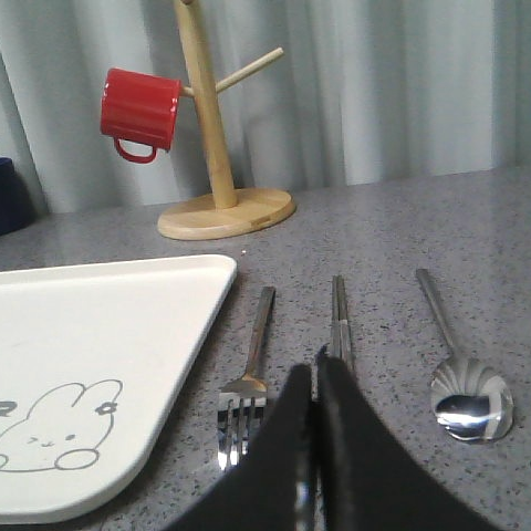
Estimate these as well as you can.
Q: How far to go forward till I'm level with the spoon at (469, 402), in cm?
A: 11 cm
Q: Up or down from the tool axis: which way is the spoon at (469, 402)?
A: down
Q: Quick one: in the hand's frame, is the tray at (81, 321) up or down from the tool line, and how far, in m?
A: 0.11 m down
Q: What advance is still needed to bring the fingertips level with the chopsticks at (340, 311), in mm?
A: 228 mm
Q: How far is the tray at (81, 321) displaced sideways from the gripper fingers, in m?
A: 0.17 m to the left
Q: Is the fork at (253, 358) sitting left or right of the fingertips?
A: left
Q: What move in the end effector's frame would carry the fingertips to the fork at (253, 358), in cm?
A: 4 cm to the left, then 10 cm down, then 18 cm forward
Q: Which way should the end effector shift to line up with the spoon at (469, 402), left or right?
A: right
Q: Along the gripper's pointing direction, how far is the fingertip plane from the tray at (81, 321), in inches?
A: 10 in
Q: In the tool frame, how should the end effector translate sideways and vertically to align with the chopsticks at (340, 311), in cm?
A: 2 cm to the right, then 9 cm down
